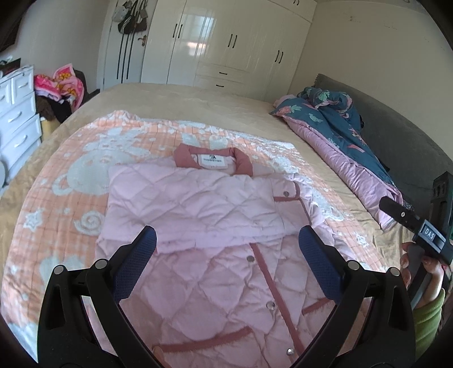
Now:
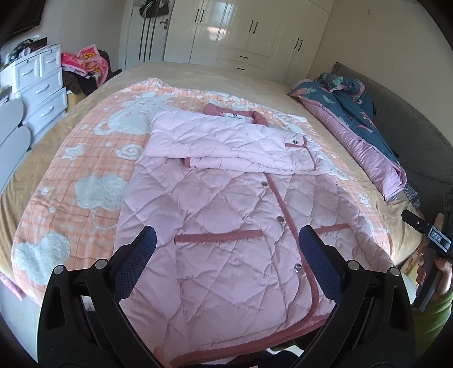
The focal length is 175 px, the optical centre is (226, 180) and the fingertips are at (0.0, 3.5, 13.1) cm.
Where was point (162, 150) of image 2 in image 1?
[121, 234]
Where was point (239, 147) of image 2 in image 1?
[216, 224]
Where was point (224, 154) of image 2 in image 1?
[198, 236]
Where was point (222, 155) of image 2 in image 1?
[196, 237]
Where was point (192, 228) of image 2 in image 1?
[169, 337]
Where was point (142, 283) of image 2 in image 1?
out of view
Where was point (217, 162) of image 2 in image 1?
[191, 243]
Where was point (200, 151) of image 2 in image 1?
[168, 235]
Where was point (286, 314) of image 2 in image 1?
out of view
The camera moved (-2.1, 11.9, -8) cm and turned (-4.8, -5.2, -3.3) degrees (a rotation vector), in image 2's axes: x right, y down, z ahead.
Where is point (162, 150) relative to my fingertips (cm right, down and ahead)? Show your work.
In image 1: (121, 234)
Lens distortion: too large to triangulate
Depth by eye ≈ 33.5 cm
Right of the camera ≈ -13.0 cm
Down from the camera ≈ -6.2 cm
Offset = (right, down, depth) - fingertips = (-13.0, -6.2, 33.5) - (0.0, 3.5, 13.1) = (-13.0, -9.7, 20.4) cm
If I closed now, would that point be between the fingertips? no
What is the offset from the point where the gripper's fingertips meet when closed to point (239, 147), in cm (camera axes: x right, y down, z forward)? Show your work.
In image 1: (216, 224)
Lens distortion: small
Corrected for the turn = (216, 224) rotated by (4.8, 5.2, 3.3) degrees = (230, 208)
Shift in y = 208 - 147 = 61 px
Pixels from centre = 208 - 180 = 28 px
Depth = (focal length × move down - pixels from centre × move ahead) / shift = (175 × 11.9 - 28 × (-8)) / 61 = (2082.5 - (-224)) / 61 = 2306.5 / 61 = 37.8 cm
Right of the camera ≈ 2.8 cm
Down from the camera ≈ -7.3 cm
Offset = (right, down, depth) - fingertips = (2.8, -7.3, 37.8) - (0.0, 3.5, 13.1) = (2.8, -10.8, 24.7) cm
If I closed now, would that point be between the fingertips? no
